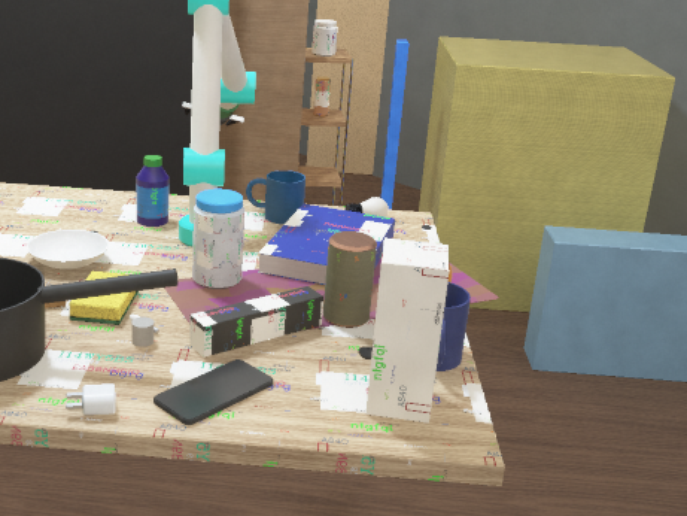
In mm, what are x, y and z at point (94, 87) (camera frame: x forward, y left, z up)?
(2660, 749, 514)

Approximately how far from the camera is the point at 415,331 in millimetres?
1031

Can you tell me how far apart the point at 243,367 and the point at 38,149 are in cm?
186.1

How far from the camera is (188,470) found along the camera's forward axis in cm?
237.9

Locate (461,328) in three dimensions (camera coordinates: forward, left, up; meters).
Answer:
(1.178, -0.149, -0.090)

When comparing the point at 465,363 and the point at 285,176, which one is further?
the point at 285,176

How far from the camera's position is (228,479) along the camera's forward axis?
2.363 m

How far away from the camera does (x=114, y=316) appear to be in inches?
47.88

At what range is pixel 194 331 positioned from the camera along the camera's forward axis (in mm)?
1170

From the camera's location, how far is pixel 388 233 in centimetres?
153.9

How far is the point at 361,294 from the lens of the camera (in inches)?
49.34

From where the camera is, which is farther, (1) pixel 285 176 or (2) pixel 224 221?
(1) pixel 285 176

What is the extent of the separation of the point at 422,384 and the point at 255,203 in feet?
2.217

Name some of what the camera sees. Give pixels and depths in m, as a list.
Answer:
- box (407,328): 1.031 m
- book (310,240): 1.464 m
- cylinder (142,331): 1.165 m

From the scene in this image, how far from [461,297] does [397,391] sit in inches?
8.00

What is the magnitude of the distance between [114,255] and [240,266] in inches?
8.92

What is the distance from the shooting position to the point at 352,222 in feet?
5.094
